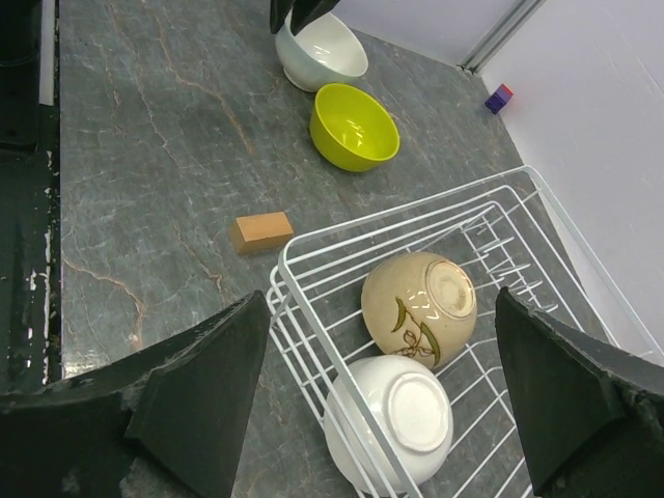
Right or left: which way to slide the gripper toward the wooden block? left
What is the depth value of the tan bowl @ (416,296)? 390 mm
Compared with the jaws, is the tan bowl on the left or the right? right
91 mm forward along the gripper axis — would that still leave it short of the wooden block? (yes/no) yes
